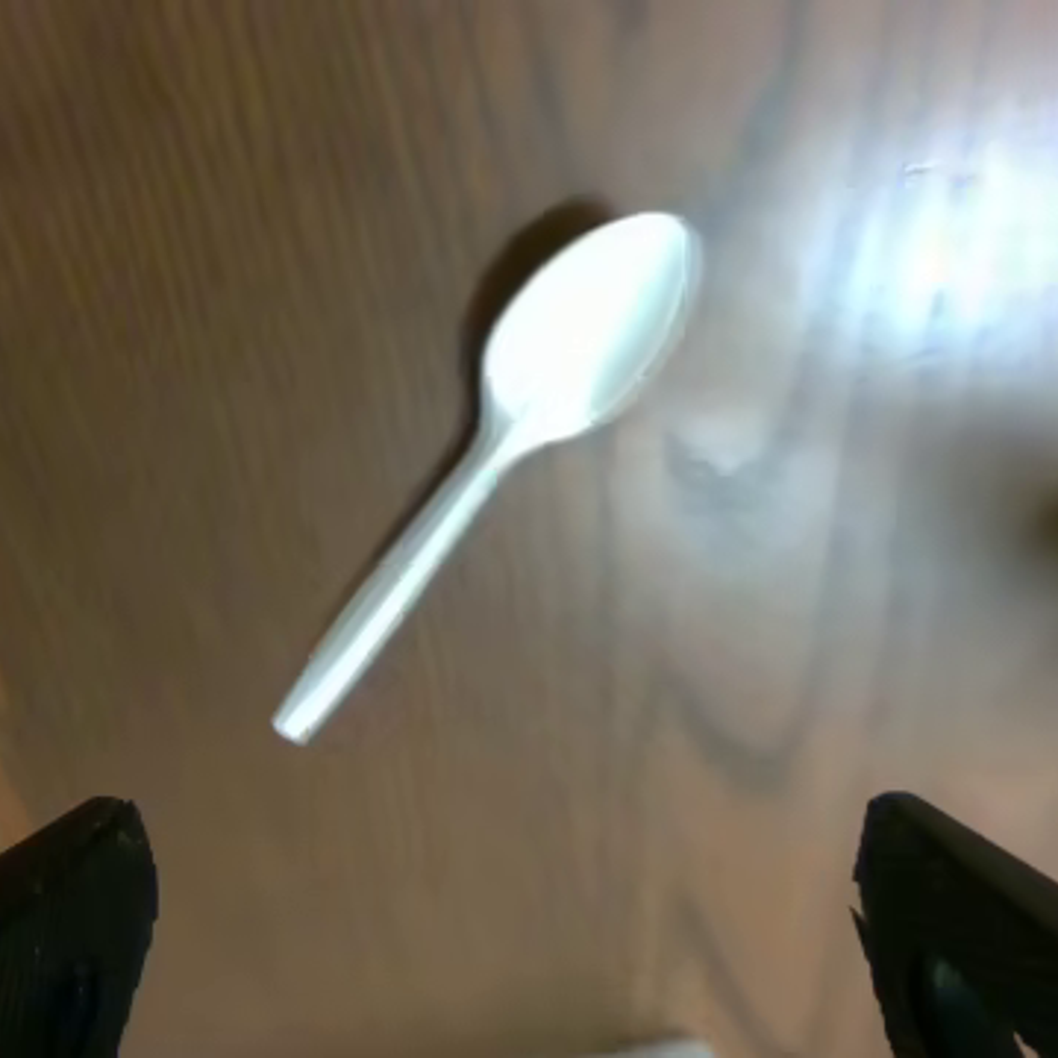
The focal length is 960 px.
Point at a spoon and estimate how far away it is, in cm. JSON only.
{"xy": [592, 321], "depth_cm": 23.3}
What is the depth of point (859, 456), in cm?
26.0
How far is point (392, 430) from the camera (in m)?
0.236
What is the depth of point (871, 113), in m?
0.226
